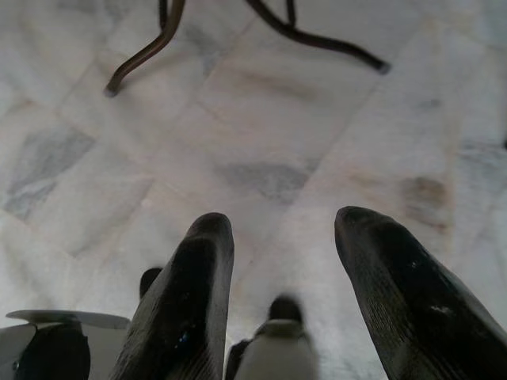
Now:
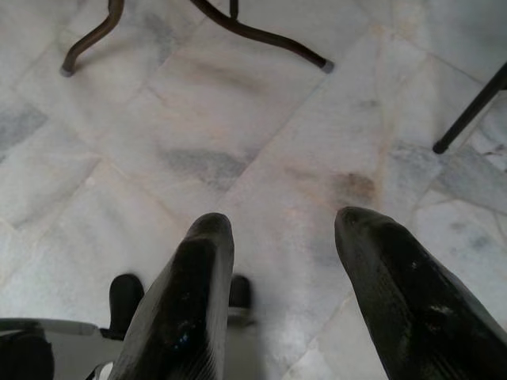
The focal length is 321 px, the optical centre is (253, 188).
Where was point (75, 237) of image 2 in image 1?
[137, 262]
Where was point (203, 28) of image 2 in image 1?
[248, 37]
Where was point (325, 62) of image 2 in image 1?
[381, 63]
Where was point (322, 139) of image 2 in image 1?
[385, 144]
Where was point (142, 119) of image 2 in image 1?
[193, 136]
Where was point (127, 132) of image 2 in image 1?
[180, 150]
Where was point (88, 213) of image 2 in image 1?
[147, 236]
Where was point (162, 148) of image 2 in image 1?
[217, 164]
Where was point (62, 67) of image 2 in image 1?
[107, 88]
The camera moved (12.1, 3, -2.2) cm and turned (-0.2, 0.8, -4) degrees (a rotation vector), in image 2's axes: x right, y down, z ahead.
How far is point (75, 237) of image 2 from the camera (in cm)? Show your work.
Same point in image 1: (137, 262)
Lens distortion: small
With the camera's turn undone = (137, 262) rotated by (0.2, -0.8, 4) degrees = (127, 253)
Parallax in x = 127 - 75 = 52 px
Pixels from centre = 127 - 253 = -126 px
Depth = (focal length · move right - pixels from centre · move ahead) / parallax = (321 · 12.1 - (-126) · (-2.2)) / 52 = (3884.1 - 277.2) / 52 = 3606.9 / 52 = 69.4 cm
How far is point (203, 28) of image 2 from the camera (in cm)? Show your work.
Same point in image 1: (248, 37)
Lens distortion: small
With the camera's turn undone = (248, 37) rotated by (0.2, -0.8, 4) degrees = (254, 35)
Parallax in x = 254 - 203 = 51 px
Pixels from centre = 254 - 253 = 1 px
Depth = (focal length · move right - pixels from centre · move ahead) / parallax = (321 · 12.1 - 1 · (-2.2)) / 51 = (3884.1 - (-2.2)) / 51 = 3886.3 / 51 = 76.2 cm
